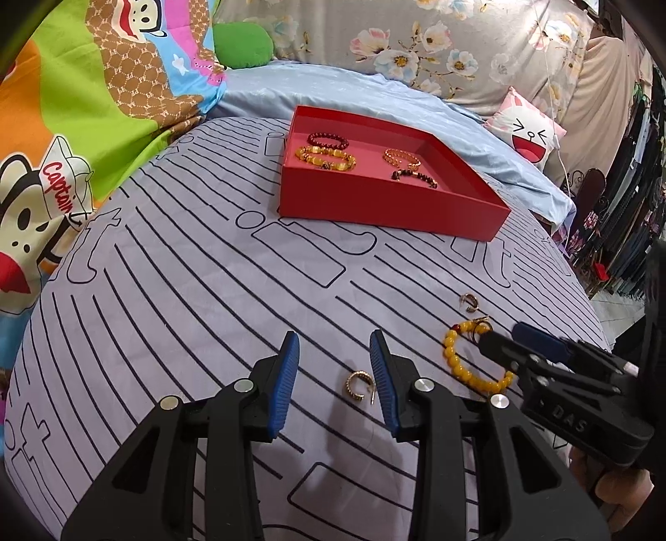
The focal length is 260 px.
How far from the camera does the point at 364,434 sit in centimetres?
11.6

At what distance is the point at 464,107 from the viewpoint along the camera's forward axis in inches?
40.82

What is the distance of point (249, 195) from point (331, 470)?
232 millimetres

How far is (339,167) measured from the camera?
296 millimetres

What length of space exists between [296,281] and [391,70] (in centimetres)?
132.7

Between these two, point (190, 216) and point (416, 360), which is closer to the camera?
point (416, 360)

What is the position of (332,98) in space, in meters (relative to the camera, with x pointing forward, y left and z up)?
(0.481, 0.001, 0.386)

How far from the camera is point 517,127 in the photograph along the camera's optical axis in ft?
2.76

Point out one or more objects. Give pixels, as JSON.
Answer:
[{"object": "yellow bracelet", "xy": [459, 370]}, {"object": "ring", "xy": [479, 329]}]

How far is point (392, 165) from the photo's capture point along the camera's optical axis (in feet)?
1.15

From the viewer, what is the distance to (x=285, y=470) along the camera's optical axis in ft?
0.31

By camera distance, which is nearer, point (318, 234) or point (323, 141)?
point (318, 234)

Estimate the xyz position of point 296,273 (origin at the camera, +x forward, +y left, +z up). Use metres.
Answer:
(0.180, 0.026, -0.002)

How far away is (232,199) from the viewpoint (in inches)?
8.81

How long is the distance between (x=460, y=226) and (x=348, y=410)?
0.21 m

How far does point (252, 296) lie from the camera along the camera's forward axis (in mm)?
160

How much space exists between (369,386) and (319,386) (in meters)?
0.03

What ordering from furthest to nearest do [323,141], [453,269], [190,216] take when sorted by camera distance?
[323,141] → [453,269] → [190,216]
